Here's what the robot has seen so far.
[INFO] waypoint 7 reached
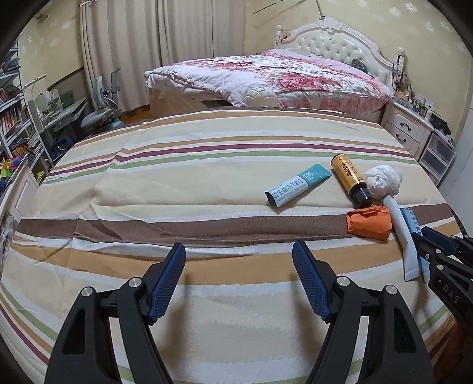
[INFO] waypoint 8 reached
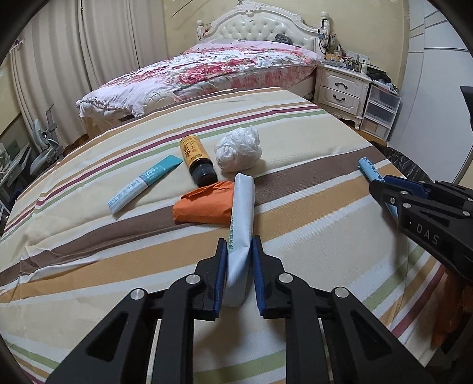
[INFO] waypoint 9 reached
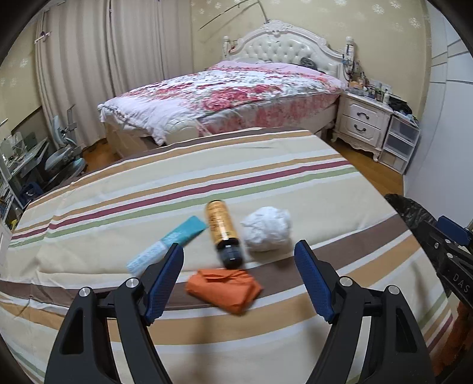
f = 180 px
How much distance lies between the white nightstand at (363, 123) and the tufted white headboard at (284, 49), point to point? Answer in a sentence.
The distance of the white nightstand at (363, 123) from the tufted white headboard at (284, 49) is about 1.300 m.
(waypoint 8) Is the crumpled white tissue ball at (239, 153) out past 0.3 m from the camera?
nope
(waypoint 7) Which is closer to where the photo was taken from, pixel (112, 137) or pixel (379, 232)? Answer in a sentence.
Of pixel (112, 137) and pixel (379, 232), the camera is closer to pixel (379, 232).
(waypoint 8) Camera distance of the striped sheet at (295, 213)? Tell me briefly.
The depth of the striped sheet at (295, 213) is 0.140 m.
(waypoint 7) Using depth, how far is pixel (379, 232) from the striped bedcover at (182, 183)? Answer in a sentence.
The straight-line distance between pixel (379, 232) and the striped bedcover at (182, 183) is 0.206 m.
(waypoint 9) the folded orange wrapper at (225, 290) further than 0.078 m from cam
yep
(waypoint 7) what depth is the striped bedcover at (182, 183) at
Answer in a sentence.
Looking through the camera, the striped bedcover at (182, 183) is about 0.191 m away.
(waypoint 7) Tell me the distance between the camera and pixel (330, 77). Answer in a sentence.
The estimated depth of pixel (330, 77) from the camera is 0.757 m.
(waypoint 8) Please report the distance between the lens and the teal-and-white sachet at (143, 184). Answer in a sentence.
In camera coordinates, the teal-and-white sachet at (143, 184) has a depth of 0.165 m.
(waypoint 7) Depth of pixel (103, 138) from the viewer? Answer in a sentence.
By my estimate, pixel (103, 138) is 0.306 m from the camera.
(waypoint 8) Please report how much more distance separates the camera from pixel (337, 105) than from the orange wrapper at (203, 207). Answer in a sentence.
Taking the orange wrapper at (203, 207) as the reference, pixel (337, 105) is farther away by 1.285 m.
